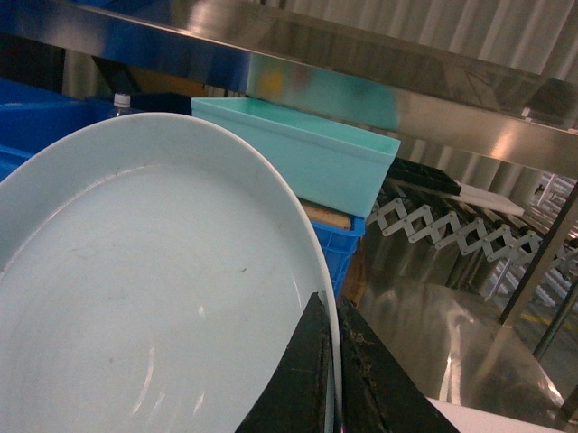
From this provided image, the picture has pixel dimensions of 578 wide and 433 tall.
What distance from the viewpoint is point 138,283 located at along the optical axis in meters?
0.135

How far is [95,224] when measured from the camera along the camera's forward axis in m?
0.148

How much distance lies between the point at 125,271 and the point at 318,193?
425 mm

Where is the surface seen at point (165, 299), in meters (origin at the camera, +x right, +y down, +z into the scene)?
(-0.046, 0.026, 0.129)

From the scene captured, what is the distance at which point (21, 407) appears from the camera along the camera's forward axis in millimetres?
123

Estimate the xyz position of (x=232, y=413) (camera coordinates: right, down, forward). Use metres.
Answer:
(-0.018, 0.054, 0.104)

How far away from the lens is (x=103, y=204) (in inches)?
5.88

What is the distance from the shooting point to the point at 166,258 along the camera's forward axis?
0.135m

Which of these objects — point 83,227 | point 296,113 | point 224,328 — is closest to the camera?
point 224,328

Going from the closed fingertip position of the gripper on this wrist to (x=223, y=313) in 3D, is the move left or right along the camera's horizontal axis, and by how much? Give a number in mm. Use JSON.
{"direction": "left", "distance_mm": 32}

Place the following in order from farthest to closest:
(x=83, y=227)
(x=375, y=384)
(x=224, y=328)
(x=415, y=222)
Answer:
1. (x=415, y=222)
2. (x=83, y=227)
3. (x=224, y=328)
4. (x=375, y=384)

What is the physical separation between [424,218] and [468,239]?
225 millimetres

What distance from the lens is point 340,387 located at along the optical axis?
84 mm

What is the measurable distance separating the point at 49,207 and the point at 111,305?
0.054 meters

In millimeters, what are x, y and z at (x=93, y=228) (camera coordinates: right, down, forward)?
(-82, 1, 147)

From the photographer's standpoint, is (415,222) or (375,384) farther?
(415,222)

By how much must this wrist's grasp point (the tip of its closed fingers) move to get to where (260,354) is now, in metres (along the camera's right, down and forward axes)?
(-0.019, 0.016, 0.008)

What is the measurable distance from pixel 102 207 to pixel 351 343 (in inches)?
4.75

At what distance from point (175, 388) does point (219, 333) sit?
0.022 m

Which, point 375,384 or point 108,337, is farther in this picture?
point 108,337

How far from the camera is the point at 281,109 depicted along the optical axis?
774 millimetres

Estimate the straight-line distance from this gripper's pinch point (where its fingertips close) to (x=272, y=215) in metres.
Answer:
0.035

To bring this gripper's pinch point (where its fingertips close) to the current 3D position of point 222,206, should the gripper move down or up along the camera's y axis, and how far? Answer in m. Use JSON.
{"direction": "up", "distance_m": 0.030}

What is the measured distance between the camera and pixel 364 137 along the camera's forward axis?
708 mm

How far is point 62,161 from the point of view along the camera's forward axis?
0.476 feet

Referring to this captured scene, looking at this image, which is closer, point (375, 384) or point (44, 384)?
point (375, 384)

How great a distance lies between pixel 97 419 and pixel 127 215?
2.87 inches
